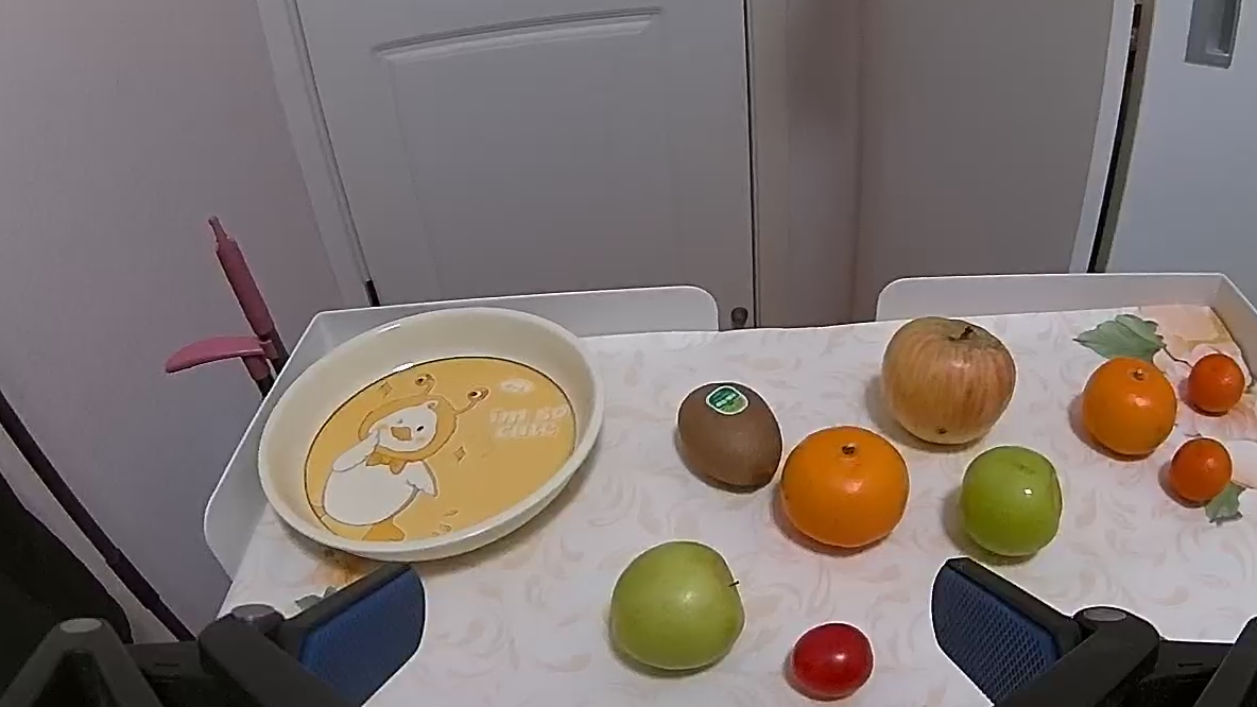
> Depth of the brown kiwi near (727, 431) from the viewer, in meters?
approx. 0.400 m
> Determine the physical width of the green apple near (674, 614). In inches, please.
approx. 2.1 in
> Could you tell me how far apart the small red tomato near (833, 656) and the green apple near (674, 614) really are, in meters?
approx. 0.067 m
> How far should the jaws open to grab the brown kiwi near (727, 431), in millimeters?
approx. 53 mm
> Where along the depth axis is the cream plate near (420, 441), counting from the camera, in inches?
approx. 17.5 in
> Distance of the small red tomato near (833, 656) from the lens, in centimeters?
approx. 30.4 cm
